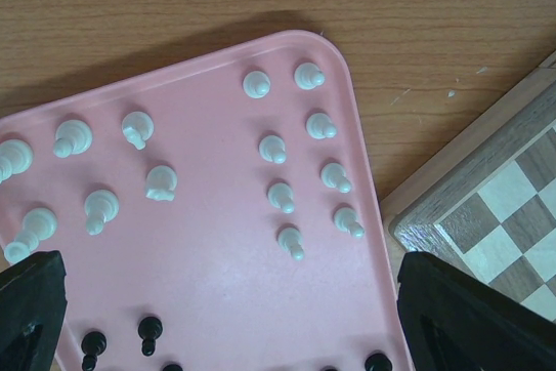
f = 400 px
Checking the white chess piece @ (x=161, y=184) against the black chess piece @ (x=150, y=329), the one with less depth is the white chess piece.
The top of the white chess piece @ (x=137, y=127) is 3 centimetres above the table.
